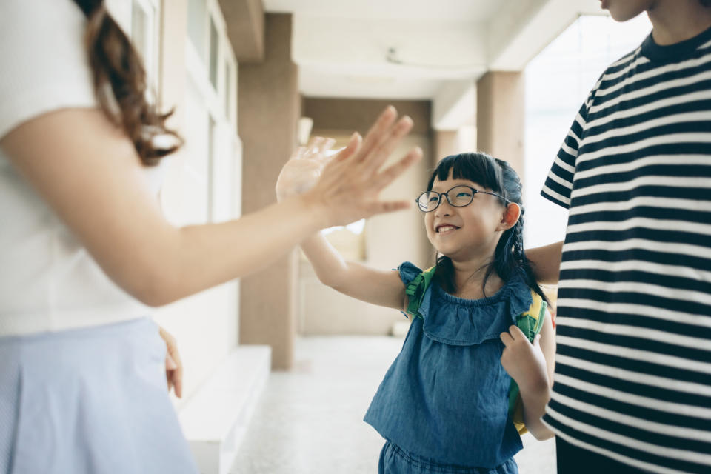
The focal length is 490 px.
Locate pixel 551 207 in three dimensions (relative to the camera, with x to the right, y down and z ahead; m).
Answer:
(2.39, -0.37, 5.92)

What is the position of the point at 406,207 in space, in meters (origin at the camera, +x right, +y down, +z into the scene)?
(0.07, -0.04, 0.63)

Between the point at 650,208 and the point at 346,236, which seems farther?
the point at 346,236

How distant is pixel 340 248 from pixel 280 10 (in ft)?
11.3

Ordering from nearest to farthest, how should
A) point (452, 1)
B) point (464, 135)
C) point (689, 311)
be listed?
point (689, 311) → point (452, 1) → point (464, 135)

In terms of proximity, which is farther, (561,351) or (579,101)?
(579,101)

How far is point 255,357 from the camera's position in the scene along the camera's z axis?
4.05 m

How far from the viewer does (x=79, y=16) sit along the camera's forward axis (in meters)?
0.56

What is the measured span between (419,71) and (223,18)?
201cm

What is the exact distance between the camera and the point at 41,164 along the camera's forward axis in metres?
0.49

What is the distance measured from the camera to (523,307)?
104 centimetres

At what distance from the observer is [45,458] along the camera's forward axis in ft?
1.80

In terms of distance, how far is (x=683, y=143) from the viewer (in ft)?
2.23

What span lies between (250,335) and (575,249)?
4.16 meters

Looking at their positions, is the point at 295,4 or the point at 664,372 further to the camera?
the point at 295,4

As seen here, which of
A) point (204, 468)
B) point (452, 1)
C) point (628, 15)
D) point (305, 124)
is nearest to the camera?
point (628, 15)

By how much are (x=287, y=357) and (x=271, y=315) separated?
0.42 m

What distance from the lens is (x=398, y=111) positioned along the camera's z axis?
6.94 m

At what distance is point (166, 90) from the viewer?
2061mm

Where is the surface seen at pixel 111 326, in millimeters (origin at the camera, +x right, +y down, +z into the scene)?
(-306, 113, 609)

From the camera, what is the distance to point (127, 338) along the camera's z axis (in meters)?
0.63

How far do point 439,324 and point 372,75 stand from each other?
461 centimetres

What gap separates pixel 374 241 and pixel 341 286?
228 inches
